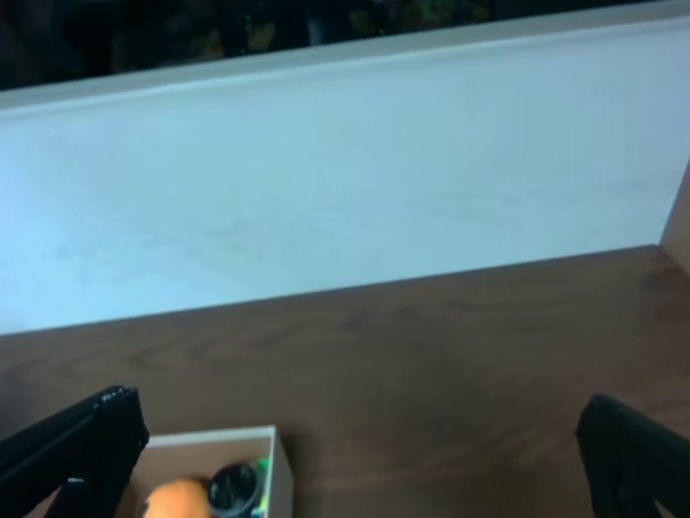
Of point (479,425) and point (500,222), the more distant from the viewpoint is point (500,222).
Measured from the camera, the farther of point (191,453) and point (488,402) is point (488,402).
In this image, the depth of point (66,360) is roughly 0.738 meters.
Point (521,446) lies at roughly 0.531 meters from the camera.
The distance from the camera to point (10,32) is 0.629 meters.
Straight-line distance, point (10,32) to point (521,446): 0.840 meters.
